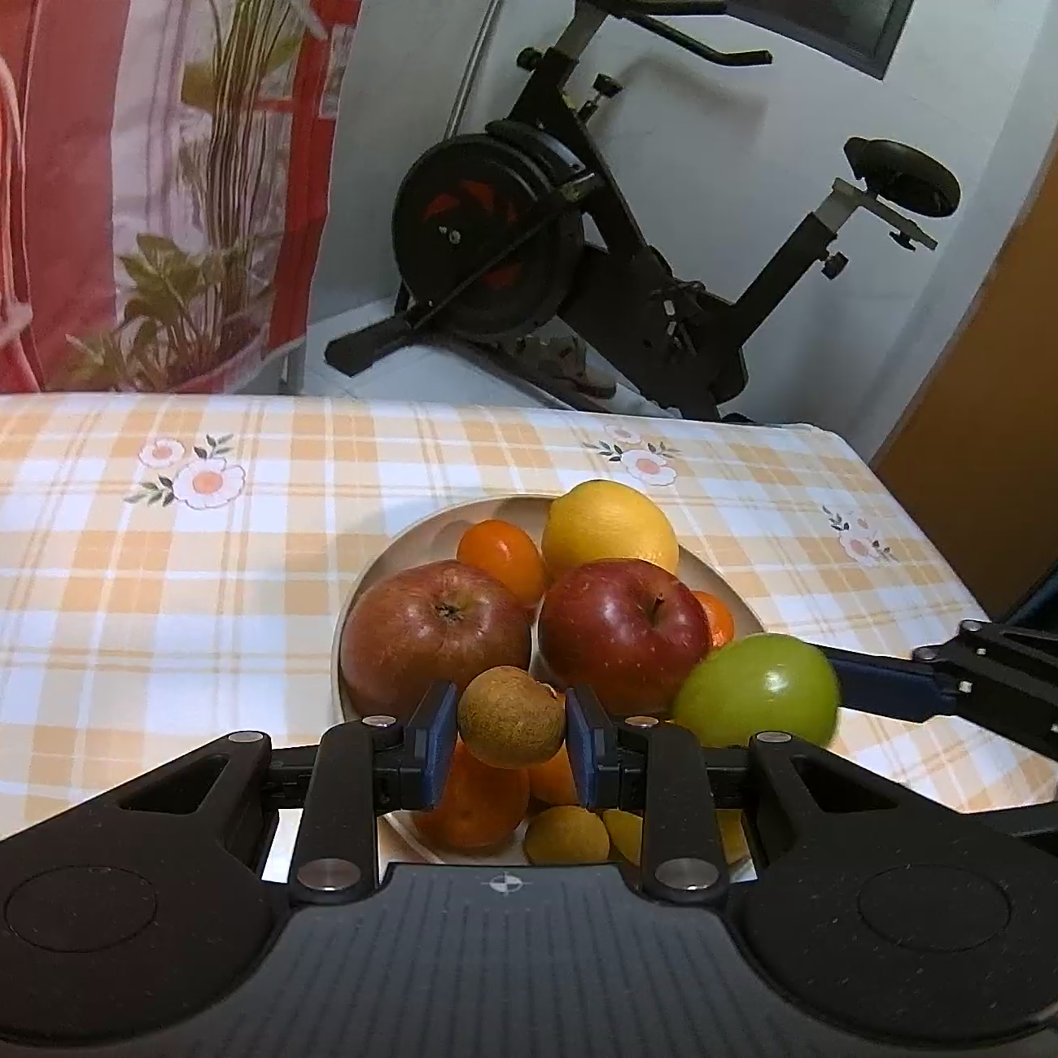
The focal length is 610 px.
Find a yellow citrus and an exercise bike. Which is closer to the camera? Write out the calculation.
Yellow citrus: pixel (610, 530), depth ≈ 25.4 cm
Exercise bike: pixel (602, 245), depth ≈ 109.2 cm
Compare the depths: 25.4 < 109.2
Closer: yellow citrus
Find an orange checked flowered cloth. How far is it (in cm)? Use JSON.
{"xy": [73, 570], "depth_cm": 22.6}
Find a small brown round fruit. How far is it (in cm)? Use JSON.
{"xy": [510, 717], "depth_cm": 14.1}
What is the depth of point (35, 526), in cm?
23.4
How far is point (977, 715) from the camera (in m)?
0.141
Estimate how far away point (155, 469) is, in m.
0.282
